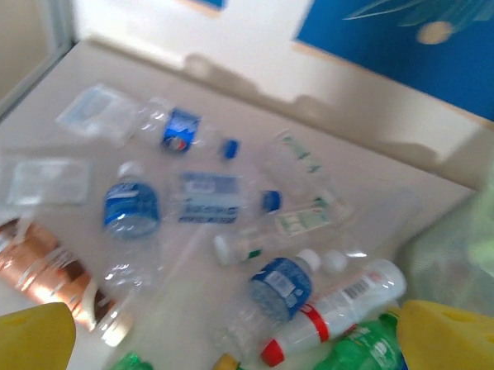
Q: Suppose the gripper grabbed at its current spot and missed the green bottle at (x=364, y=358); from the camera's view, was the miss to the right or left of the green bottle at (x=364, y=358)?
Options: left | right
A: left
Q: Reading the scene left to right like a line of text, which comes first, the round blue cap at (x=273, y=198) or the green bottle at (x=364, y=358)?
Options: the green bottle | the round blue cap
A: the round blue cap
